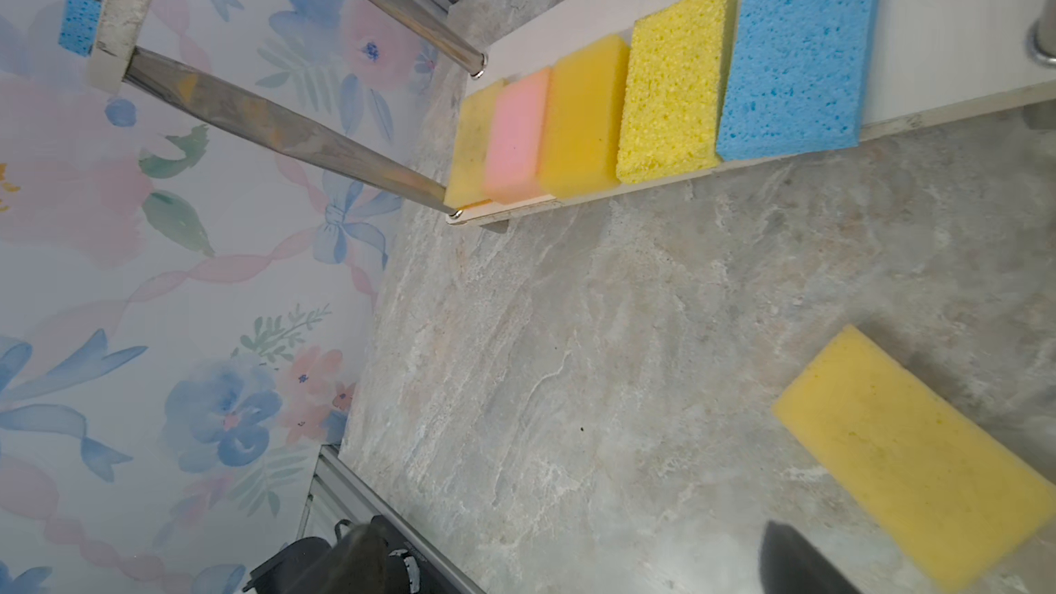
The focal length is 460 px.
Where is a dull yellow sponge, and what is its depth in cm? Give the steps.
Location: (586, 96)
Edges: (576, 195), (588, 46)
Size in the image = √((588 − 576)² + (195 − 46)²) = 149 px
Actual size ≈ 11.5 cm
Distance from the camera = focal length × actual size ÷ size in the image = 460 × 11.5 ÷ 149 = 35.5 cm
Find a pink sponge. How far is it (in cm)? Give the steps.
Location: (512, 185)
Edges: (513, 202), (519, 80)
Size in the image = √((519 − 513)² + (202 − 80)²) = 122 px
Actual size ≈ 10.6 cm
Distance from the camera = focal length × actual size ÷ size in the image = 460 × 10.6 ÷ 122 = 40.0 cm
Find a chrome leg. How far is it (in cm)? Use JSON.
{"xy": [224, 105], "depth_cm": 34.6}
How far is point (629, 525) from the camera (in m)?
0.364
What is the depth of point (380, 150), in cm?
76.3
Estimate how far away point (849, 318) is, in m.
0.297
